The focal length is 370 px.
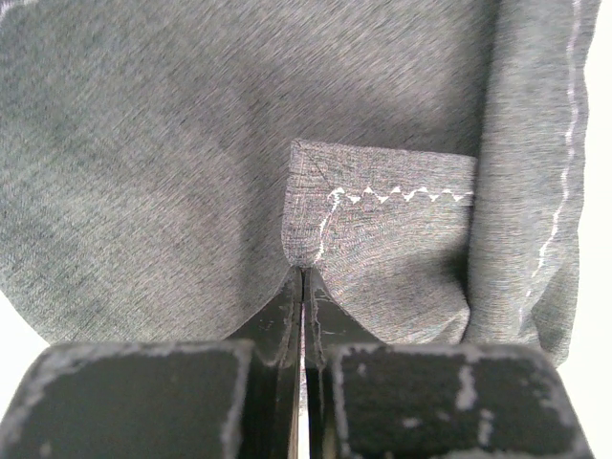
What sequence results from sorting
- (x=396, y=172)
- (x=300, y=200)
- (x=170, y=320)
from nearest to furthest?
(x=300, y=200) < (x=396, y=172) < (x=170, y=320)

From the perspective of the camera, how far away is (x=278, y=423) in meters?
0.060

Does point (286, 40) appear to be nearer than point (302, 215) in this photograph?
No

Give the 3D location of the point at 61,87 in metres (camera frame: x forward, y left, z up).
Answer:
(0.169, 0.114, 0.066)

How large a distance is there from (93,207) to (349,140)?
137mm

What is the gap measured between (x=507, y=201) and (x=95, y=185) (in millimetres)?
211

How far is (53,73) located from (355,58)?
0.466ft

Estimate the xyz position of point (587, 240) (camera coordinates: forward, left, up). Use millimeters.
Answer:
(252, -191, -7)

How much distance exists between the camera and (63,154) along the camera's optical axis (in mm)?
178

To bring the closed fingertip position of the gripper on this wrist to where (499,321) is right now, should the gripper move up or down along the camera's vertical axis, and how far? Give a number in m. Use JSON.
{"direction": "down", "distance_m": 0.033}

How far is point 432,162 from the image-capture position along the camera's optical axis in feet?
0.607

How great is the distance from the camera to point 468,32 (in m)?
0.193

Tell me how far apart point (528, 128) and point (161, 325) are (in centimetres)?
22.4

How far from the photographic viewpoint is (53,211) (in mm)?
185

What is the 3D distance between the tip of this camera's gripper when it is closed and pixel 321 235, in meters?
0.024

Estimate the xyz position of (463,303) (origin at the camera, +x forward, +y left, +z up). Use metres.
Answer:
(0.214, -0.089, -0.042)

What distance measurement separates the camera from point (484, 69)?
0.207m

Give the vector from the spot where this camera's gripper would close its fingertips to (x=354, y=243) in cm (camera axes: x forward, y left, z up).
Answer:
(3.3, -2.4, 1.2)

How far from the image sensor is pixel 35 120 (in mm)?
172

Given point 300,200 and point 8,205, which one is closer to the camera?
point 300,200

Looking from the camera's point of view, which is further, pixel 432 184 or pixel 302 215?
pixel 432 184

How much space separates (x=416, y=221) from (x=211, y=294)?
11.9cm

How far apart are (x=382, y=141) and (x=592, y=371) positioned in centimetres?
26.4

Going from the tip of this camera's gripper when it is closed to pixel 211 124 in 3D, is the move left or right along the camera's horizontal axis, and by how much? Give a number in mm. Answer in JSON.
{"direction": "left", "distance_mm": 47}

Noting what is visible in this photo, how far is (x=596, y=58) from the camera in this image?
8.32 inches

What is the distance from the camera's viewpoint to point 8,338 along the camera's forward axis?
202mm

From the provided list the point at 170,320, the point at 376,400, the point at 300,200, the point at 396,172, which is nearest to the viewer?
the point at 376,400
